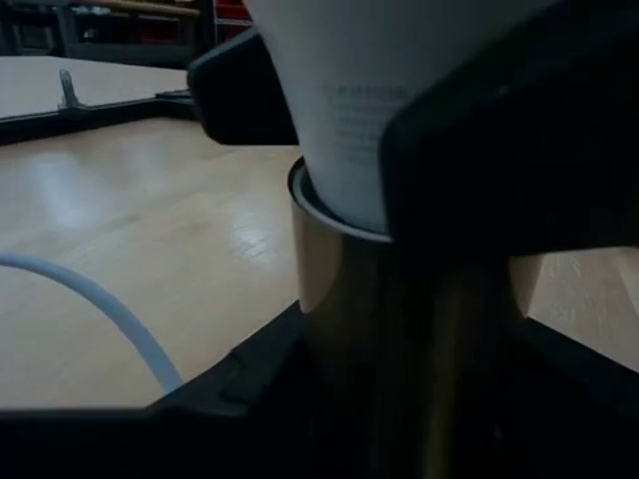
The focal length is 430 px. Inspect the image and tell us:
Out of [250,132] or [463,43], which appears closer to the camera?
[463,43]

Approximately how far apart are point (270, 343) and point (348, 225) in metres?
0.03

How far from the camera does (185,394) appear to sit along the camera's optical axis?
6.3 centimetres

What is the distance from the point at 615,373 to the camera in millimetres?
63

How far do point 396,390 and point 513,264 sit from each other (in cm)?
2.8

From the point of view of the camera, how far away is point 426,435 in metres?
0.07

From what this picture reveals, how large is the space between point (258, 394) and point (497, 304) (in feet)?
0.12

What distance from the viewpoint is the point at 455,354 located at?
2.59 inches

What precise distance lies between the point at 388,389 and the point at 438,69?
0.05 meters

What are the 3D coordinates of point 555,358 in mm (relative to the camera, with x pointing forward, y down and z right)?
(69, 20, 40)

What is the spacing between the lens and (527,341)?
77 mm

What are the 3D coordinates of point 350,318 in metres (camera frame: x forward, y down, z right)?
(0.067, 0.012, 0.005)

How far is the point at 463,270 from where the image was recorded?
5.8 cm

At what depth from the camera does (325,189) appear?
6.3 cm

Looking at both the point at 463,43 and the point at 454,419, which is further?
the point at 454,419

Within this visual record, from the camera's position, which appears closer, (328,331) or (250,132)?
(328,331)

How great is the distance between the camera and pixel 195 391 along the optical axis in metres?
0.06

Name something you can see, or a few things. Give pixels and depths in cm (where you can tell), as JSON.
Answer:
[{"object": "silvery metal socket", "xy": [349, 306], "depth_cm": 6.6}, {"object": "coiled white cable", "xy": [97, 296]}]
